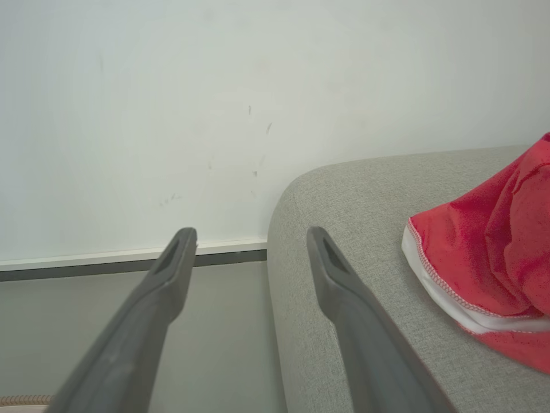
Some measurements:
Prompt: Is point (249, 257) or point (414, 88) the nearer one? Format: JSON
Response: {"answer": "point (414, 88)"}

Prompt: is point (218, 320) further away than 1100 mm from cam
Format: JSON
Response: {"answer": false}

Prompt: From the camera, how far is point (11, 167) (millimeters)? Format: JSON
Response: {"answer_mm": 516}

